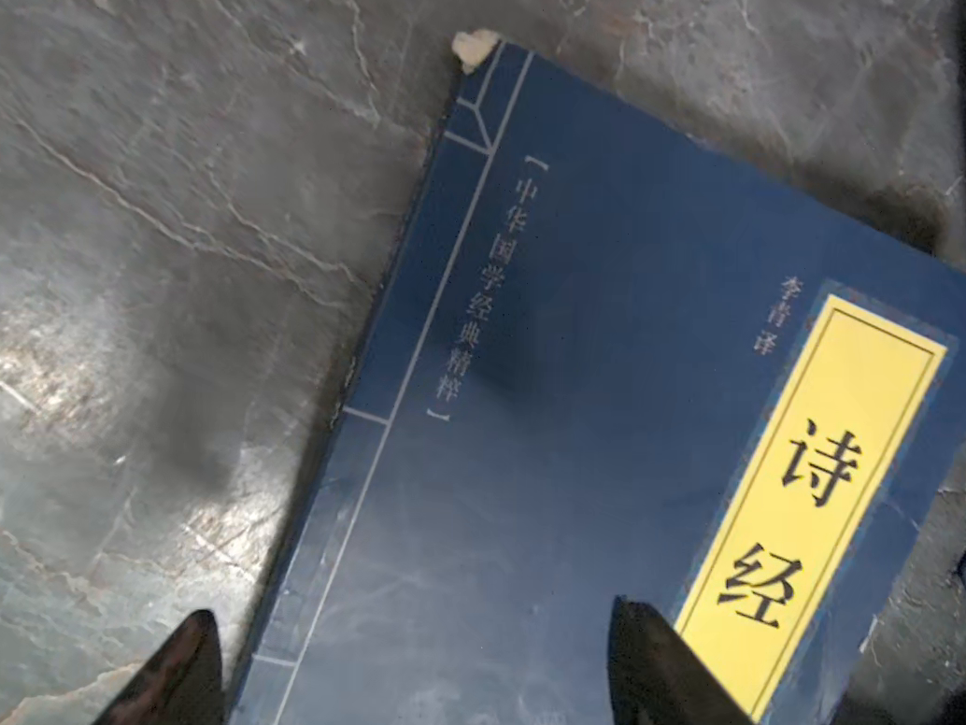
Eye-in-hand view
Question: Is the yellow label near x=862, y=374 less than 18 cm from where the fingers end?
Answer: yes

